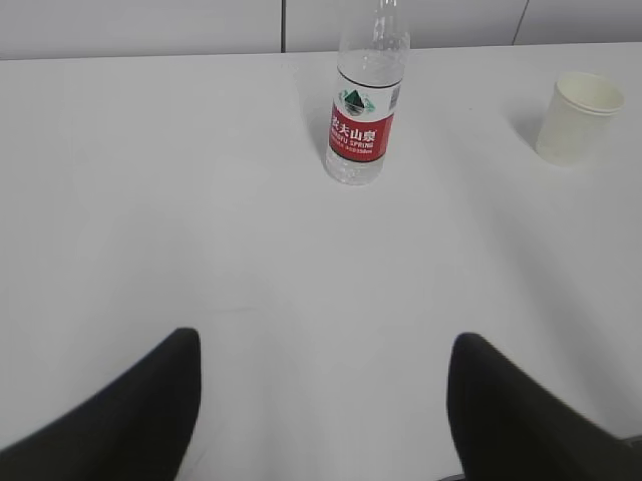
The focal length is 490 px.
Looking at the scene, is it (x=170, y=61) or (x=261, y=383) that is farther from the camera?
(x=170, y=61)

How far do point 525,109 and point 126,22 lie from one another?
0.540 metres

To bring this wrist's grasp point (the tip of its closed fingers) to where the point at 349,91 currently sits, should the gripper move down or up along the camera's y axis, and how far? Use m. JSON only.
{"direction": "up", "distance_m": 0.153}

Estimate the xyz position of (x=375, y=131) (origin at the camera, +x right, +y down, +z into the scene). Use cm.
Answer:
(5.3, -8.9, 47.8)

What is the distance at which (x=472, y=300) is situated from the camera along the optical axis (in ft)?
1.423

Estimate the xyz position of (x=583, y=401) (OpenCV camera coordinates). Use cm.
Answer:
(19.8, 13.4, 37.6)

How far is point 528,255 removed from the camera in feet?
1.560

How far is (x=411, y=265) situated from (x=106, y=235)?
0.281 m

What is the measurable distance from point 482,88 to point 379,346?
0.440 meters

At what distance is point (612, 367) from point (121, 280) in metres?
0.408

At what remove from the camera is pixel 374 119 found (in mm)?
467

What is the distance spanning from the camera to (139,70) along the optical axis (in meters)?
0.649

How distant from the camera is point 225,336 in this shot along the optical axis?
39.1cm

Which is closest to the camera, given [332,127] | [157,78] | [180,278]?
[180,278]

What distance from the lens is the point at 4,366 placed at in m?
0.362

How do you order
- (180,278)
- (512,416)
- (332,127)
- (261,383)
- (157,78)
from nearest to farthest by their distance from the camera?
(512,416), (261,383), (180,278), (332,127), (157,78)

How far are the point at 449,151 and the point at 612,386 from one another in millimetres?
296

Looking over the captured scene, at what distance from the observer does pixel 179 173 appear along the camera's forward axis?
0.519m

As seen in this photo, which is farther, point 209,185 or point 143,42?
point 143,42

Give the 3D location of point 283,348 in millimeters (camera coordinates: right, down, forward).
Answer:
(-30, 98, 389)

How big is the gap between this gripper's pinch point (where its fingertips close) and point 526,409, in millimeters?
49

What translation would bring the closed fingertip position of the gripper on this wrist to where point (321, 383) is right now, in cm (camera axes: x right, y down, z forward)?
(-0.2, 8.8, 25.0)

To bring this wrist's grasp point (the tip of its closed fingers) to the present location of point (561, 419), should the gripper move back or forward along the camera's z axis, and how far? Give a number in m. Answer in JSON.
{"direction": "back", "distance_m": 0.038}

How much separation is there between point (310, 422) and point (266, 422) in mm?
31

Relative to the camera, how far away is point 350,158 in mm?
503

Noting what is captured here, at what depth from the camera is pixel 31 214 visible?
1.519ft

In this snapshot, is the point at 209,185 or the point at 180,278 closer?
the point at 180,278
